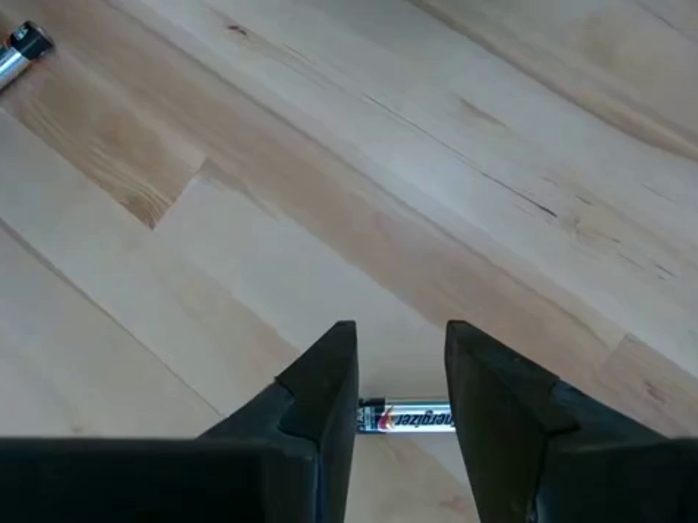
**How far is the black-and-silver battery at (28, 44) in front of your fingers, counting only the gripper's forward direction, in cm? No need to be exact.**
Roughly 17 centimeters

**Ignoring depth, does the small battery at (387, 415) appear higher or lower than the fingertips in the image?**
Lower

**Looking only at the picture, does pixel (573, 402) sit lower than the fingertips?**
Yes

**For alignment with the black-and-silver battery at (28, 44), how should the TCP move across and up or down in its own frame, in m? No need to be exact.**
Left by 0.17 meters; up by 0.07 meters

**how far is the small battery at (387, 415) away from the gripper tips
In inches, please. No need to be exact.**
Roughly 3 inches

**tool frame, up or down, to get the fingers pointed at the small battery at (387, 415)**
Down

